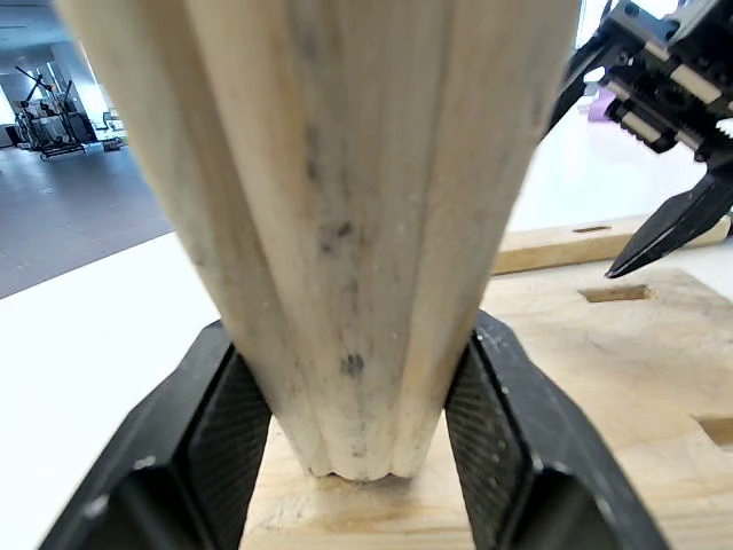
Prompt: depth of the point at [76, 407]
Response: 6.8 inches

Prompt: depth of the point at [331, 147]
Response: 1.8 inches

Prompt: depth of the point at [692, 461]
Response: 4.4 inches

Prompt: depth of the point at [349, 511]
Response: 4.4 inches

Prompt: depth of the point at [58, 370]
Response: 7.7 inches

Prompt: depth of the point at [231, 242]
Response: 2.1 inches

